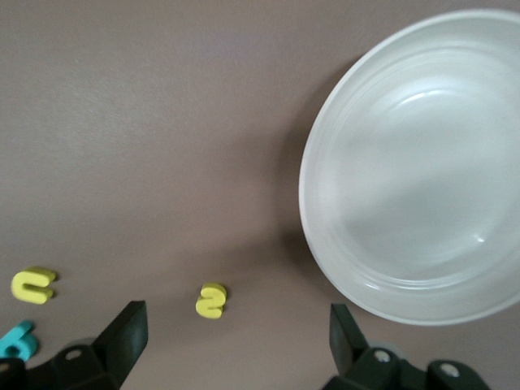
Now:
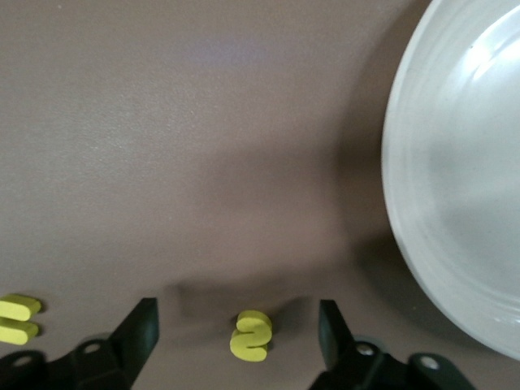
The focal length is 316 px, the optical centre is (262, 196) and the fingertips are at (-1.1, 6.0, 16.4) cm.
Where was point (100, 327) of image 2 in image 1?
[100, 292]
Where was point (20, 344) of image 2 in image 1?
[40, 304]
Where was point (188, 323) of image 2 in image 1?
[166, 289]
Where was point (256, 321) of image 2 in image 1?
[214, 290]
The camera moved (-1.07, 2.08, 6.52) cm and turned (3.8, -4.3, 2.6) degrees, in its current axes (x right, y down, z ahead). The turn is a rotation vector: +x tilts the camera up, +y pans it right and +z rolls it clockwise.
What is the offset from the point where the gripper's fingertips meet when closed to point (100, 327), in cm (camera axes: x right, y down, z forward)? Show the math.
Match in image 1: (100, 292)
Lens distortion: small
Corrected for the turn = (100, 292) rotated by (-3.8, 4.3, -2.6) degrees = (130, 318)
Disparity in x = 130 − 100 = 30 px
Pixels from centre = 130 − 262 = -132 px
Depth = (focal length × move right − pixels from centre × move ahead) ÷ disparity = (316 × (-1.07) − (-132) × 6.52) ÷ 30 = (-338.12 − (-860.64)) ÷ 30 = 522.52 ÷ 30 = 17.4 cm
Right of the camera = (x − centre x) × depth ÷ focal length = (100 − 262) × 17.4 ÷ 316 = -8.9 cm
Down from the camera = (y − centre y) × depth ÷ focal length = (327 − 196) × 17.4 ÷ 316 = 7.2 cm
From the fingertips = (right, down, depth) − fingertips = (-8.9, 7.2, 17.4) − (-1.1, 6.0, 16.4) = (-7.8, 1.2, 1.0) cm
Between the fingers? no
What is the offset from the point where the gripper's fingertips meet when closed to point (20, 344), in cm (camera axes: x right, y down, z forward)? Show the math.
Match in image 1: (40, 304)
Lens distortion: small
Corrected for the turn = (40, 304) rotated by (-3.8, 4.3, -2.6) degrees = (74, 331)
Disparity in x = 74 − 20 = 54 px
Pixels from centre = 74 − 262 = -188 px
Depth = (focal length × move right − pixels from centre × move ahead) ÷ disparity = (316 × (-1.07) − (-188) × 6.52) ÷ 54 = (-338.12 − (-1225.76)) ÷ 54 = 887.64 ÷ 54 = 16.4 cm
Right of the camera ≈ -12.7 cm
Down from the camera ≈ 7.9 cm
From the fingertips = (right, down, depth) − fingertips = (-12.7, 7.9, 16.4) − (-1.1, 6.0, 16.4) = (-11.6, 1.9, 0.0) cm
Between the fingers? no
